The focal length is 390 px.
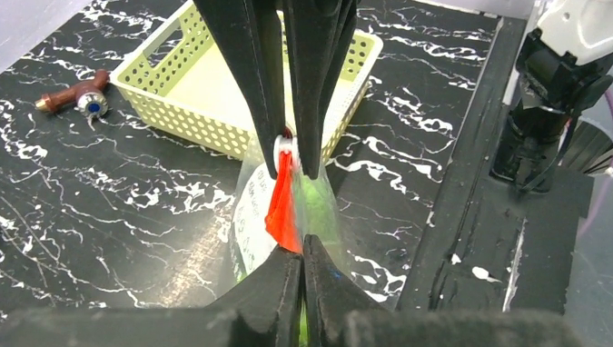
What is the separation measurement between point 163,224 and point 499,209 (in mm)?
400

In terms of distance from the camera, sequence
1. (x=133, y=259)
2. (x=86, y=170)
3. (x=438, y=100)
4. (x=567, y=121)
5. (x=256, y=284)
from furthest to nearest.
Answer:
(x=438, y=100)
(x=86, y=170)
(x=567, y=121)
(x=133, y=259)
(x=256, y=284)

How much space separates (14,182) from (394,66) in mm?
556

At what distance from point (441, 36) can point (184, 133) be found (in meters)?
0.433

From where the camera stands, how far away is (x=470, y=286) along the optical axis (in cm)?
40.8

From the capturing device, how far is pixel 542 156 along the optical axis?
19.17 inches

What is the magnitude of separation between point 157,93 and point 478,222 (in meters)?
0.462

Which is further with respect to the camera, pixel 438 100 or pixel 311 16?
pixel 438 100

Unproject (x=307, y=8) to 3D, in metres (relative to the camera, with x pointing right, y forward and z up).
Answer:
(0.000, 0.123, 0.050)

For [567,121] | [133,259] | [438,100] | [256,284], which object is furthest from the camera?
[438,100]

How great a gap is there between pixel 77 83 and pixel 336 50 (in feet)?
1.951

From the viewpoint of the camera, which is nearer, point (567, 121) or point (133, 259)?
point (133, 259)

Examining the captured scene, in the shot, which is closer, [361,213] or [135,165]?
[361,213]

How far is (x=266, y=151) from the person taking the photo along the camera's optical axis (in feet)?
0.531

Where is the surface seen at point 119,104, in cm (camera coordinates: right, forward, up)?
(-27.9, 58.9, 10.3)

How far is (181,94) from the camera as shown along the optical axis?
1.926 feet

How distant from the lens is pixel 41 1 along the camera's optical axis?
0.675 metres

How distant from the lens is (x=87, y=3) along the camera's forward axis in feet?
2.453

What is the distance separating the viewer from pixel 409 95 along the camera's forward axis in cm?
57.0

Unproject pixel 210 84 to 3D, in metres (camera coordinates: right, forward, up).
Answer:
(-0.144, 0.597, 0.132)

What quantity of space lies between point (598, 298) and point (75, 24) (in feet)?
2.875

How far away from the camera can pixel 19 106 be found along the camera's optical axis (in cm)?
59.5

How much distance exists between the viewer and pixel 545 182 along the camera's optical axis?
46.9 centimetres
